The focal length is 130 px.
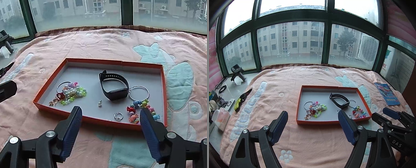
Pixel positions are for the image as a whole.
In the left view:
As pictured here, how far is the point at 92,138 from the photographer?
0.238 meters

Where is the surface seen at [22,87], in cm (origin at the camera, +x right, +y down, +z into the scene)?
(-27.2, 1.5, 37.5)

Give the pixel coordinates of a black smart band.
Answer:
(114, 88)

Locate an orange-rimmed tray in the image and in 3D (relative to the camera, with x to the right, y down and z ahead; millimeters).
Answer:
[114, 62], at (31, -63, 369)

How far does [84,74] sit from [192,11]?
61.0 cm

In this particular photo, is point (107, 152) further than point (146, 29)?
No

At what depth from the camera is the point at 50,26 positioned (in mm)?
699

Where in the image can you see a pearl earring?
[100, 103]

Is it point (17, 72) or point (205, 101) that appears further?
point (17, 72)

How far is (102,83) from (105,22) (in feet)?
1.411

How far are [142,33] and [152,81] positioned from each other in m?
0.306

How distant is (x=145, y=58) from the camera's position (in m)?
0.410

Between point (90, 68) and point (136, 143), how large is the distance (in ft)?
0.864

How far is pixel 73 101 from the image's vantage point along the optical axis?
313mm

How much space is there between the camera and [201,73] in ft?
1.045

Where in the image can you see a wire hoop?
[60,84]

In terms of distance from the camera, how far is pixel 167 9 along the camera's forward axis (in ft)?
1.648

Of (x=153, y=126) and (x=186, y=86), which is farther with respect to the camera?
(x=186, y=86)

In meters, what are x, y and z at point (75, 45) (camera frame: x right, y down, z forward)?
(-0.122, -0.164, 0.530)

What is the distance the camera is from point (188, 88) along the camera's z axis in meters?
0.289

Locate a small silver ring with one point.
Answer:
[118, 116]

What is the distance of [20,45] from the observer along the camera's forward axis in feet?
2.409
